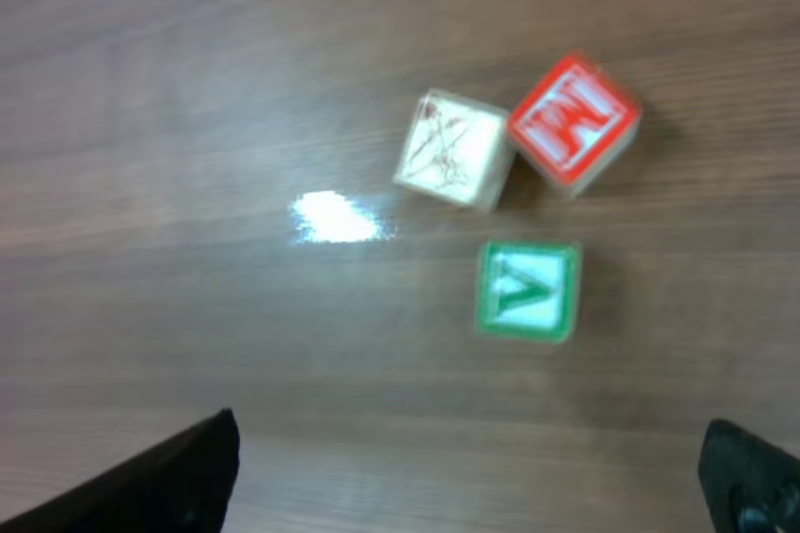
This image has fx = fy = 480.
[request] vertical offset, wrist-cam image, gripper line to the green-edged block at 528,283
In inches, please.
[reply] You need 0.1 in up.
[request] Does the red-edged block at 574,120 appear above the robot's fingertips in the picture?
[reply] Yes.
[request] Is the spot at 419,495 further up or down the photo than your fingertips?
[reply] The spot at 419,495 is further down in the photo.
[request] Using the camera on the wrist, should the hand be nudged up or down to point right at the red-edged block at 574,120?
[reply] Go up.
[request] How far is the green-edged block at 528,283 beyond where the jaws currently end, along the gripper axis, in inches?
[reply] Approx. 2.5 in.
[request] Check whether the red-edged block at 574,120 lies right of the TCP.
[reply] Yes.
